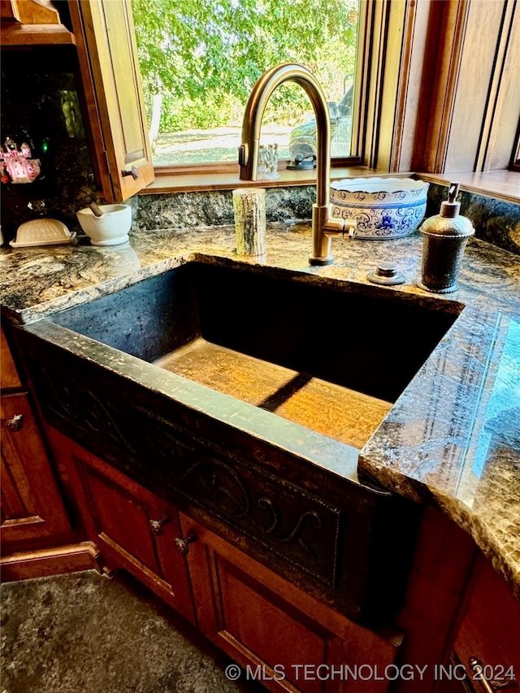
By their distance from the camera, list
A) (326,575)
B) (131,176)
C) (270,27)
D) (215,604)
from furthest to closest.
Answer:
(270,27)
(131,176)
(215,604)
(326,575)

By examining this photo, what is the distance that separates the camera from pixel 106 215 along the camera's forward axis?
117cm

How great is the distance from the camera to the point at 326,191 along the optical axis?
93 centimetres

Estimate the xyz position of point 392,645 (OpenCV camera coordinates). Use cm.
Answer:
(18, 41, 58)

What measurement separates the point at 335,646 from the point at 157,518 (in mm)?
406

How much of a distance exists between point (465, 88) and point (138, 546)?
1506 millimetres

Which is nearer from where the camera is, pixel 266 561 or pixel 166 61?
pixel 266 561

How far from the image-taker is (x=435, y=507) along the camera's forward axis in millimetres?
426

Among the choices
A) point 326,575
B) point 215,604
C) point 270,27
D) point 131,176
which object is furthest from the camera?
point 270,27

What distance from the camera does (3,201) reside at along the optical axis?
1260 mm

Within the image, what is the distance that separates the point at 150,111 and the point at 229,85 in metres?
0.27

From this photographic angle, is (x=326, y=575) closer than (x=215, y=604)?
Yes

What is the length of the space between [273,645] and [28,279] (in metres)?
0.96

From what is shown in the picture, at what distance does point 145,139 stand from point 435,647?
4.41 ft

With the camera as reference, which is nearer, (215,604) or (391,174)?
(215,604)

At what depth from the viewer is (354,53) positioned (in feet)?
4.43

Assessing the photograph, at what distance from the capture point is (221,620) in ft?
2.99

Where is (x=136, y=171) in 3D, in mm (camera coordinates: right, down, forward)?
(-315, -445, 1072)

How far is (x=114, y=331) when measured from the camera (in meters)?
1.02

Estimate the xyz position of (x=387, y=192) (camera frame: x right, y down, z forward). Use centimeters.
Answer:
(32, -39, 105)

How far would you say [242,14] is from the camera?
4.26ft

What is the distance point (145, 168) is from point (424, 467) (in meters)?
1.12

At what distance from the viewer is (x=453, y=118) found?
1224mm
